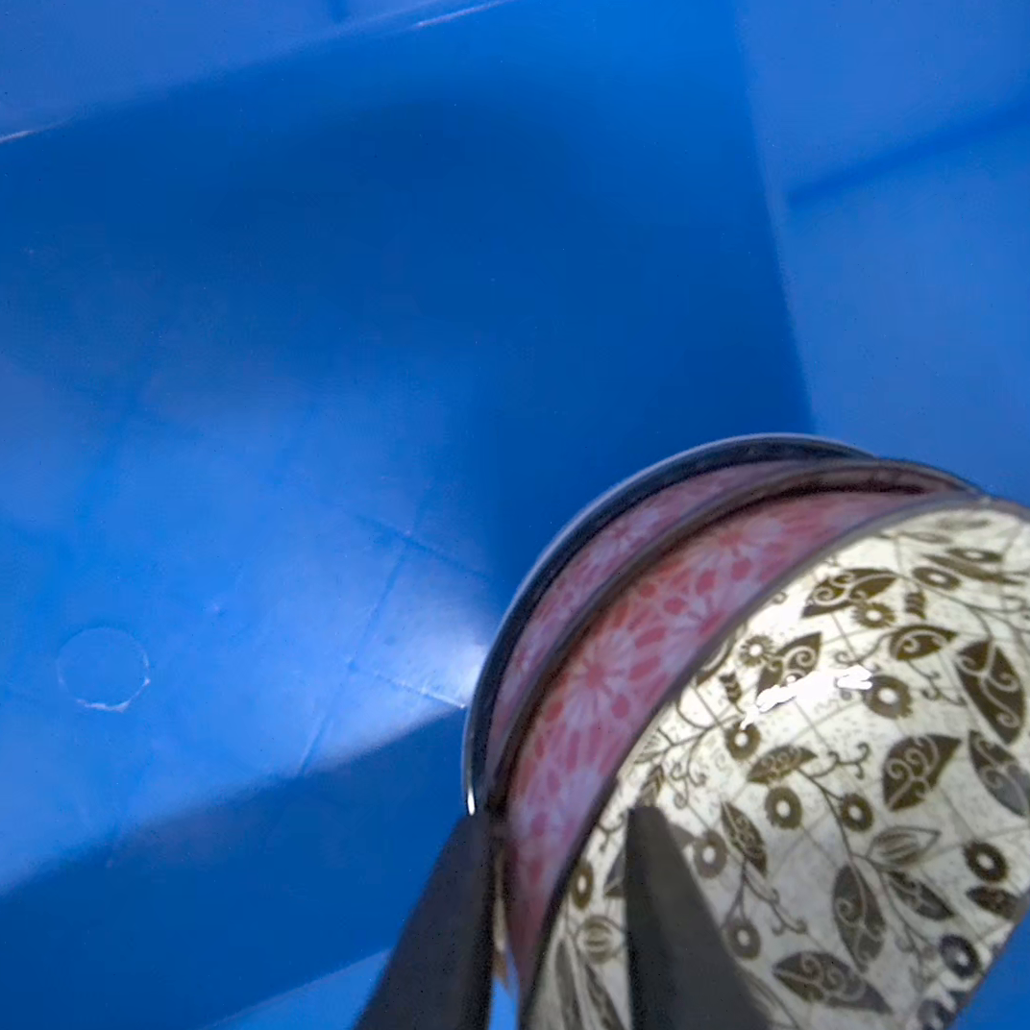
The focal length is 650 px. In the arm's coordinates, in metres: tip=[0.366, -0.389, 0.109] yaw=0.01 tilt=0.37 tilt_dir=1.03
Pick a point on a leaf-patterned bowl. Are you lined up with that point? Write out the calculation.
Leaf-patterned bowl: pixel (826, 681)
Where the gripper would land: (542, 857)
Error right in the picture ≈ 0.075 m
Error up in the picture ≈ -0.001 m
Picture right, in the arm's axes = (cos(yaw), sin(yaw)) = (cos(0.01), sin(0.01)) = (1.000, 0.010)
Picture up, in the arm's axes = (-sin(yaw), cos(yaw)) = (-0.010, 1.000)
Move = error right × picture right + error up × picture up = 0.075 × (1.000, 0.010) + (-0.001) × (-0.010, 1.000) = (0.075, 0.000) m
New position = tip + move = (0.366, -0.389) + (0.075, 0.000) = (0.441, -0.389) m
Distance to move = √(0.075² + 0.000²) = 0.075 m
Lined up (within 0.02 m)? 0.075 ≥ 0.02, so no
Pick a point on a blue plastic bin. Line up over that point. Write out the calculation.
Blue plastic bin: pixel (199, 369)
Where the gripper would land: (542, 857)
Error right in the picture ≈ -0.064 m
Error up in the picture ≈ 0.066 m
Picture right, in the arm's axes = (cos(yaw), sin(yaw)) = (cos(0.01), sin(0.01)) = (1.000, 0.010)
Picture up, in the arm's axes = (-sin(yaw), cos(yaw)) = (-0.010, 1.000)
Move = error right × picture right + error up × picture up = -0.064 × (1.000, 0.010) + 0.066 × (-0.010, 1.000) = (-0.065, 0.065) m
New position = tip + move = (0.366, -0.389) + (-0.065, 0.065) = (0.301, -0.324) m
Distance to move = √((-0.065)² + 0.065²) = 0.092 m
Already lined up (within 0.02 m)? 0.092 ≥ 0.02, so no
